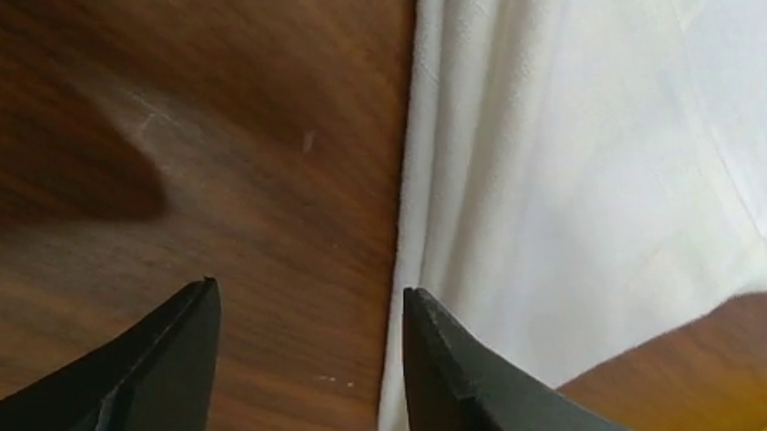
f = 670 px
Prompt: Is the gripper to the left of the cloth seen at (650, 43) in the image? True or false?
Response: true

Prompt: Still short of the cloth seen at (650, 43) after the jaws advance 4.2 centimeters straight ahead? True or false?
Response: true

